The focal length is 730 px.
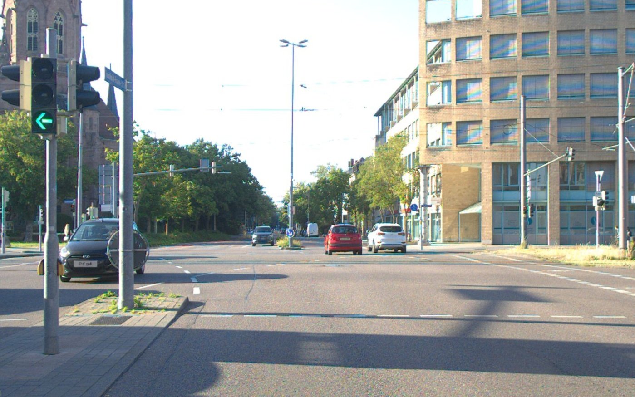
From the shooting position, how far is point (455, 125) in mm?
64740

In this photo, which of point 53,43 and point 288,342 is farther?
point 288,342

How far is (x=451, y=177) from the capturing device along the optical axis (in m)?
75.2

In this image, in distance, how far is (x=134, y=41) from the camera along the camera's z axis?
12.2 m

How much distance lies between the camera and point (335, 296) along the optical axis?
14.2m

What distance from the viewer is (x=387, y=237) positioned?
40942 millimetres

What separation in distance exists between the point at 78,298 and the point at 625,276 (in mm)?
13782

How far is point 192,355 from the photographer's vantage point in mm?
8237

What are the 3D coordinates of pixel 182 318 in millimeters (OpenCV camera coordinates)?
(-2091, 1768, 11279)

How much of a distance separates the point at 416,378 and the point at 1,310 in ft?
29.0

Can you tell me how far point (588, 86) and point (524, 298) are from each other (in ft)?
174

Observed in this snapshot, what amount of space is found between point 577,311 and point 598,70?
54.9 m

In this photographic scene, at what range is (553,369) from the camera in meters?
7.57

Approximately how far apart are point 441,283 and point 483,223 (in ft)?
158

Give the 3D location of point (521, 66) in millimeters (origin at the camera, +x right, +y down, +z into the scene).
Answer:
(17440, -10730, 63233)

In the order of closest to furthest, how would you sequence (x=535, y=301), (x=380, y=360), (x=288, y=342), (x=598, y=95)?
(x=380, y=360)
(x=288, y=342)
(x=535, y=301)
(x=598, y=95)

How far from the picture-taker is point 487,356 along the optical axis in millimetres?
8247

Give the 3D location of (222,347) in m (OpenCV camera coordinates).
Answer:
(-1.13, 1.69, 8.66)

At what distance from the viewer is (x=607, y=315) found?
1182 cm

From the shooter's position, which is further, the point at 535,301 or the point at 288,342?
the point at 535,301

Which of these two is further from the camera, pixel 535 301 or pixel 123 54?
pixel 535 301

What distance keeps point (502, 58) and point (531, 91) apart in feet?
12.2

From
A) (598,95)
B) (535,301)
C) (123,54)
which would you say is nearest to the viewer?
(123,54)
